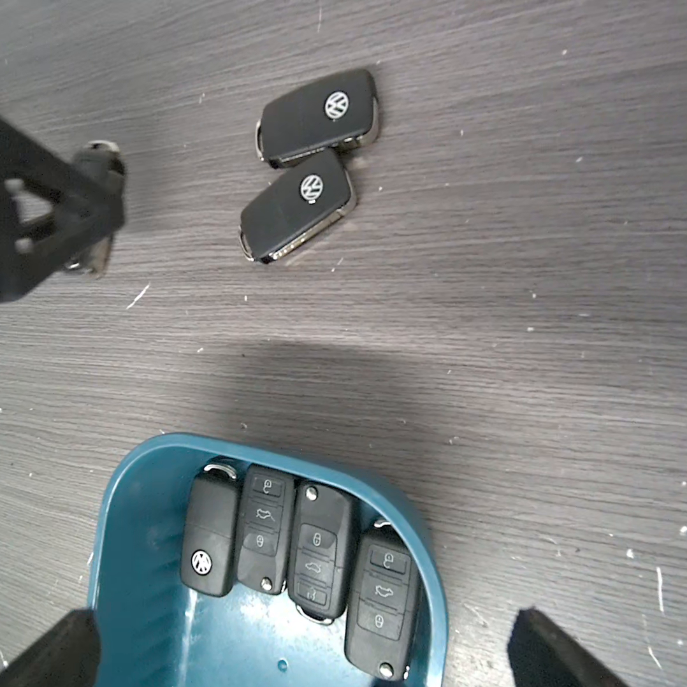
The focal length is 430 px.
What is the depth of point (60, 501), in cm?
32.4
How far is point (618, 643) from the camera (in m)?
0.183
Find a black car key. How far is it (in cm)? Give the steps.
Location: (324, 115)
Endpoints: (256, 136), (377, 101)
Apparent span = sqrt((377 - 256)^2 + (136 - 101)^2) = 126 px
True span: about 6.8 cm
Distance from the camera = focal length * true span / apparent span = 430 * 6.8 / 126 = 23.2 cm
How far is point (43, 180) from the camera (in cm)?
17.3
